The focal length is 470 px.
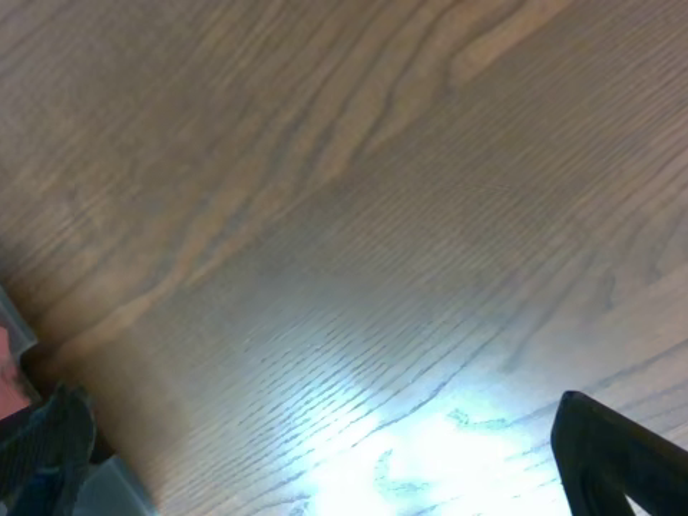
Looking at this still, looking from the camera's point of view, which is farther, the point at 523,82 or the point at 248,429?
the point at 248,429

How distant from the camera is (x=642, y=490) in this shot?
0.237 feet

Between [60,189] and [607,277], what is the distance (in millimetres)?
380

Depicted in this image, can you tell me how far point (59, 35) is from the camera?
300 millimetres

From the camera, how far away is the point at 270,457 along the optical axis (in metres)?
0.343

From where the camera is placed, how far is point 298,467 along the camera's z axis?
0.344 m

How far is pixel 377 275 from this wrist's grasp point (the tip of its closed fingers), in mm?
228

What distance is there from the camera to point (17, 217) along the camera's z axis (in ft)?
1.052

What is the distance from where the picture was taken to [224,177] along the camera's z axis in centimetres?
31.3

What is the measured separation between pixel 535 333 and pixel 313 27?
251 millimetres

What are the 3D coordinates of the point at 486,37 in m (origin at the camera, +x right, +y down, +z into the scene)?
(0.090, -0.139, 0.295)

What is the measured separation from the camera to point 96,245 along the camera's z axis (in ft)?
1.058

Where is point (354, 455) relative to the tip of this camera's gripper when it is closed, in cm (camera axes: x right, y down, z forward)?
(1.2, 11.0, 24.6)

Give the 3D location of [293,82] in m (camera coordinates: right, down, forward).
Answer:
(-0.034, -0.115, 0.302)

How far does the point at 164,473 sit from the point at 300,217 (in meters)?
0.223

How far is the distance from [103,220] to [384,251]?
19.8cm

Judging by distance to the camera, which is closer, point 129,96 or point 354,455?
point 129,96

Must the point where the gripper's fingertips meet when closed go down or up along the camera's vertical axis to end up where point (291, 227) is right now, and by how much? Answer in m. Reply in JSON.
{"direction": "up", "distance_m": 0.055}

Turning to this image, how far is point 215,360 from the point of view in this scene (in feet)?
1.093

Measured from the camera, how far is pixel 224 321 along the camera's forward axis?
0.328 m

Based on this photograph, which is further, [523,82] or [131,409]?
[131,409]

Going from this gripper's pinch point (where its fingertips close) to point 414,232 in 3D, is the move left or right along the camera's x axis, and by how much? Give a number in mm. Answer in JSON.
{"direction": "right", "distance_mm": 52}

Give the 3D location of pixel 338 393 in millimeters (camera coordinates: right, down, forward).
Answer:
(-4, 97, 334)

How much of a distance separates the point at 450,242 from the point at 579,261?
8.6cm

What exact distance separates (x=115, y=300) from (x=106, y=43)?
0.578 feet
